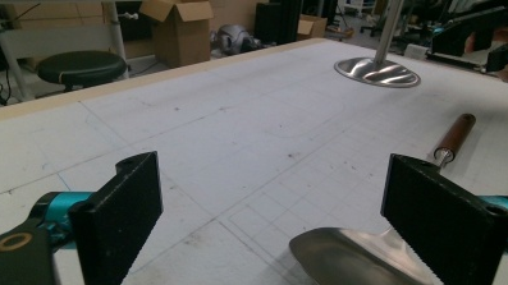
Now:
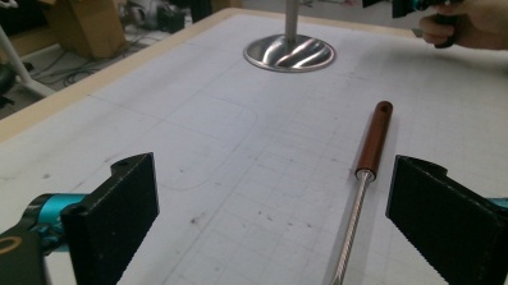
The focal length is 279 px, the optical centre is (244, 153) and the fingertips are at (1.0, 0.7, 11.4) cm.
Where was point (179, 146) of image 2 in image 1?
[279, 112]
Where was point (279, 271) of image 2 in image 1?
[360, 198]
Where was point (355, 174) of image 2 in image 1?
[433, 155]
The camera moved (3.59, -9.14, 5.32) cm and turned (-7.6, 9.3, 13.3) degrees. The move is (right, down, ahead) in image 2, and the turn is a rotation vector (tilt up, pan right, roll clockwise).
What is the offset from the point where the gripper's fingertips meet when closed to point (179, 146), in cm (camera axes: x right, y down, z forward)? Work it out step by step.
Match in image 1: (279, 112)
Lens distortion: small
Corrected for the turn = (279, 112) rotated by (7.6, -9.3, -13.3) degrees = (219, 72)
Disparity in y = 72 − 146 = -74 px
Pixels from centre = 72 − 153 = -81 px
Depth = (focal length × move down − pixels from centre × move ahead) ÷ disparity = (279 × (-9.14) − (-81) × 5.32) ÷ (-74) = (-2550.06 − (-430.92)) ÷ (-74) = -2119.14 ÷ (-74) = 28.6 cm
Right of the camera = (x − centre x) × depth ÷ focal length = (179 − 244) × 28.6 ÷ 279 = -6.7 cm
Down from the camera = (y − centre y) × depth ÷ focal length = (146 − 153) × 28.6 ÷ 279 = -0.7 cm
From the fingertips = (right, down, depth) − fingertips = (-6.7, -0.7, 28.6) − (1.0, 0.7, 11.4) = (-7.7, -1.4, 17.2) cm
Would the fingertips close on that exact spot? no
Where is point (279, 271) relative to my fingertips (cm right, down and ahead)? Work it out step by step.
Match in image 1: (360, 198)
Lens distortion: small
Corrected for the turn = (360, 198) rotated by (7.6, -9.3, -13.3) degrees = (312, 138)
Disparity in y = 138 − 271 = -133 px
Pixels from centre = 138 − 153 = -15 px
Depth = (focal length × move down − pixels from centre × move ahead) ÷ disparity = (279 × (-9.14) − (-15) × 5.32) ÷ (-133) = (-2550.06 − (-79.8)) ÷ (-133) = -2470.26 ÷ (-133) = 18.6 cm
Right of the camera = (x − centre x) × depth ÷ focal length = (279 − 244) × 18.6 ÷ 279 = 2.3 cm
Down from the camera = (y − centre y) × depth ÷ focal length = (271 − 153) × 18.6 ÷ 279 = 7.9 cm
From the fingertips = (right, down, depth) − fingertips = (2.3, 7.9, 18.6) − (1.0, 0.7, 11.4) = (1.3, 7.2, 7.2) cm
Would the fingertips close on that exact spot? no
